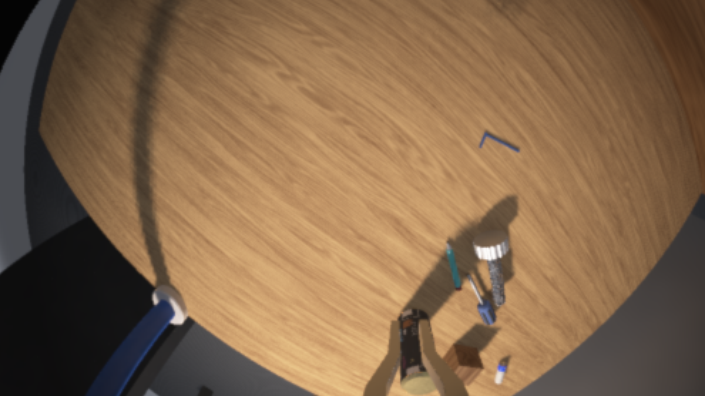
Which lies nearer to the arm's fingertips, the pen or the screwdriver?
=> the pen
What distance along the pointing axis separates the jaws from the bolt? I need it in centimeters.
=> approx. 15.9cm
With depth held fixed, what translation aligns the gripper with the hex key? I need it in centimeters.
=> 12.6cm right, 9.8cm up
Move the jaws to point at the spot at pixel x=389, y=22: how far each way? I need it in centimeters.
=> 1.3cm left, 24.8cm up
Fingertips: closer than 64cm to the cube? (Y/N)
=> Y
